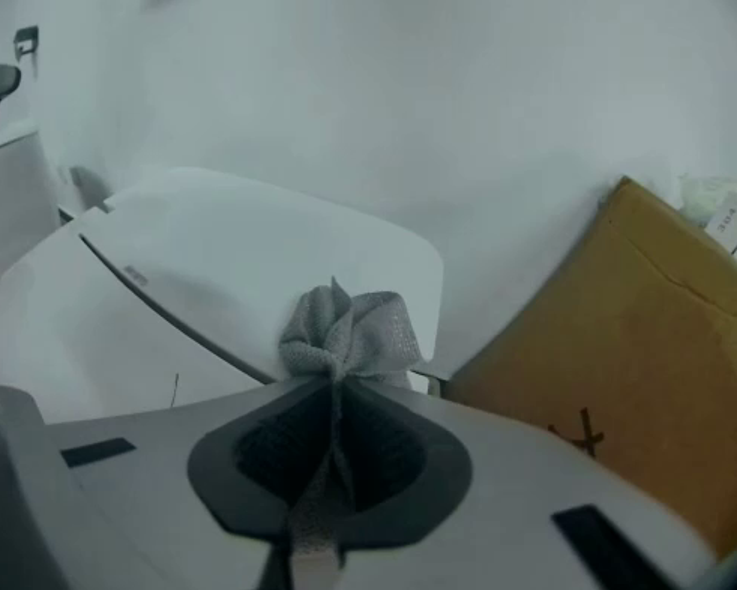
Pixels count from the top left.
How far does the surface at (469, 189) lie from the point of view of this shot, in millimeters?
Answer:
Roughly 288 millimeters from the viewpoint.
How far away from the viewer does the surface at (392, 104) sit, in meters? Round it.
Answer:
About 0.23 meters.
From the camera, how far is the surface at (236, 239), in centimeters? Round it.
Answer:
17 centimeters.
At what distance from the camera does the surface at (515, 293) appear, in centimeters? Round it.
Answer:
About 39 centimeters from the camera.
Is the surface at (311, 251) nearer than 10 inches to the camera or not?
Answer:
yes
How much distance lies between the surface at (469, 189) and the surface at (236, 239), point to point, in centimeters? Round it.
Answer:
About 30 centimeters.
